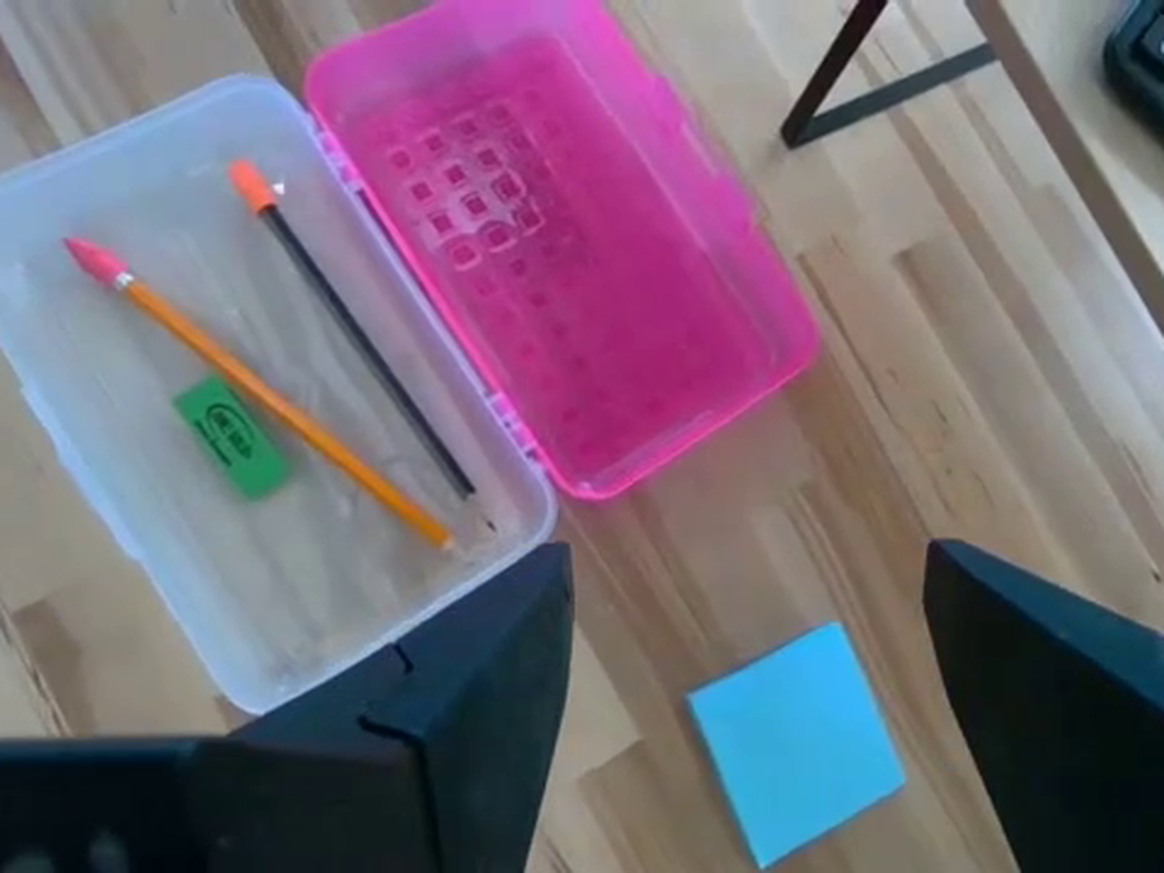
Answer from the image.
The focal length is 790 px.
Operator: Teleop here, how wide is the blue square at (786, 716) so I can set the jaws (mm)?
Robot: Looks like 78 mm.
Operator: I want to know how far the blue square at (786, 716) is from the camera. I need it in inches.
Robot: 13.5 in or so.
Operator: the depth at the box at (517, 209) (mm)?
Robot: Close to 355 mm.
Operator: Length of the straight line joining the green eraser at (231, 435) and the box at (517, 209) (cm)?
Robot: The distance is about 15.3 cm.
